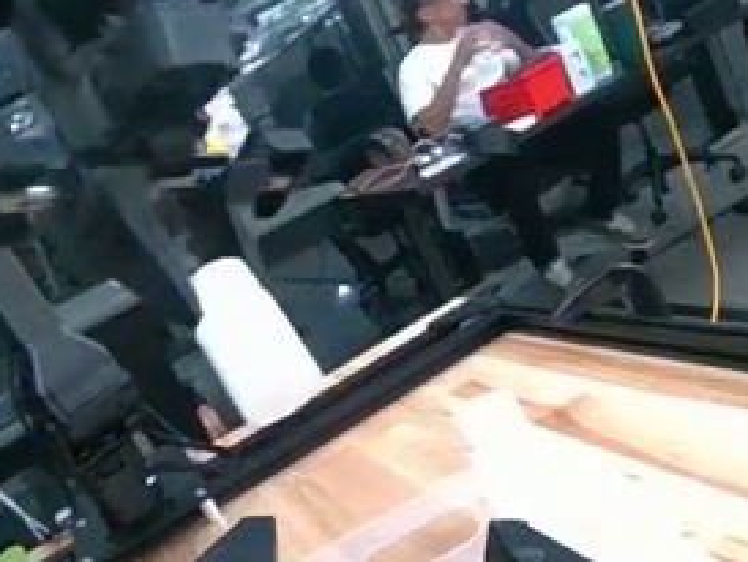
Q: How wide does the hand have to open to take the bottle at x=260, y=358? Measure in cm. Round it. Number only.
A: 4
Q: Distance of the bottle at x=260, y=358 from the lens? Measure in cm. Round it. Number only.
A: 39
